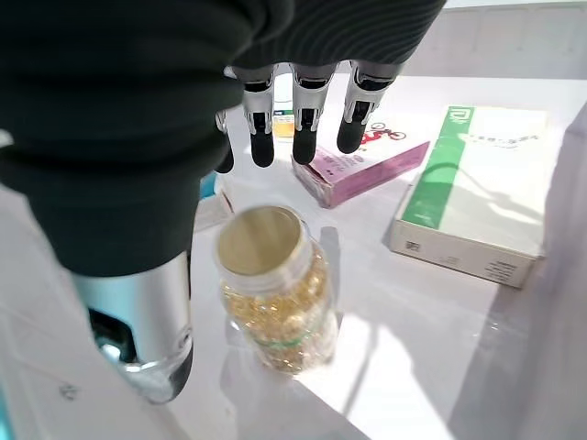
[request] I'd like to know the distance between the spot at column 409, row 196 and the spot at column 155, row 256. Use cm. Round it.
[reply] 20 cm.
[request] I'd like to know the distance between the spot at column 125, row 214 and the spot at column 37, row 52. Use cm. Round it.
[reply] 3 cm.
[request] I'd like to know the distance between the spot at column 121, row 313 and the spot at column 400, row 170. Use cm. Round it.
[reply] 27 cm.
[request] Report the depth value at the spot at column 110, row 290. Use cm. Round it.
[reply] 6 cm.
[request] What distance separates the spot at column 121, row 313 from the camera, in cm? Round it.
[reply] 6 cm.
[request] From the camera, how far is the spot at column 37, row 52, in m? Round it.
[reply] 0.04 m.
